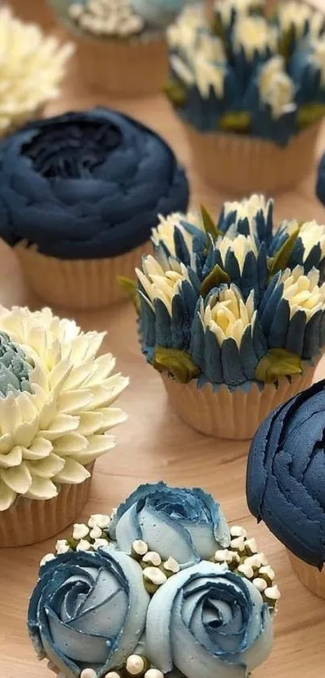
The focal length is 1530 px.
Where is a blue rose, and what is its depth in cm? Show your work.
Pixel: (171, 523)
Endpoints: (115, 515), (228, 532)
Size in the image = sqrt((228 - 115)^2 + (532 - 515)^2) = 114 px
True size: about 4.2 cm
Depth = focal length * true size / size in the image = 1530 * 4.2 / 114 = 56.4 cm
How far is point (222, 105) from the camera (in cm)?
77.2
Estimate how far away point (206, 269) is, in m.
0.638
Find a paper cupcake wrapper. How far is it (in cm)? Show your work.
Pixel: (231, 404)
Endpoints: (176, 410), (310, 385)
Size in the image = sqrt((310 - 176)^2 + (410 - 385)^2) = 136 px
True size: about 5.9 cm
Depth = focal length * true size / size in the image = 1530 * 5.9 / 136 = 66.4 cm
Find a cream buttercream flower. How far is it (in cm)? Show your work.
Pixel: (229, 314)
Endpoints: (215, 335), (252, 291)
Size in the image = sqrt((252 - 215)^2 + (335 - 291)^2) = 57 px
True size: about 2.3 cm
Depth = focal length * true size / size in the image = 1530 * 2.3 / 57 = 61.7 cm
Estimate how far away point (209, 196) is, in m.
0.823
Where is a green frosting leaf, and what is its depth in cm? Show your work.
Pixel: (282, 254)
Endpoints: (268, 279), (298, 229)
Size in the image = sqrt((298 - 268)^2 + (279 - 229)^2) = 58 px
True size: about 2.4 cm
Depth = focal length * true size / size in the image = 1530 * 2.4 / 58 = 63.3 cm
